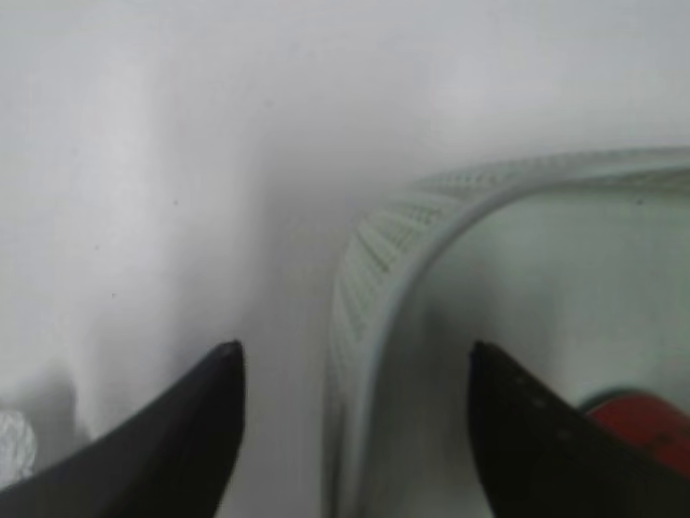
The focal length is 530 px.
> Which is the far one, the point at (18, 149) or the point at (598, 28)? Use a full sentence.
Between the point at (598, 28) and the point at (18, 149), the one that lies farther from the camera is the point at (598, 28).
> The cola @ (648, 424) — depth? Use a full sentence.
The cola @ (648, 424) has a depth from the camera of 16.6 cm.
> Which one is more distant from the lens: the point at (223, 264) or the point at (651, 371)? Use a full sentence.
Of the point at (223, 264) and the point at (651, 371), the more remote from the camera is the point at (651, 371).
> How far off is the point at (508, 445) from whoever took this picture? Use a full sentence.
The camera is separated from the point at (508, 445) by 9.6 cm.
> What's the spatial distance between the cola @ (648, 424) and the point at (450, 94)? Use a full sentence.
The distance of the cola @ (648, 424) from the point at (450, 94) is about 11.9 cm.
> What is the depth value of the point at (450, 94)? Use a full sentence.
The point at (450, 94) appears at a camera distance of 16.5 cm.
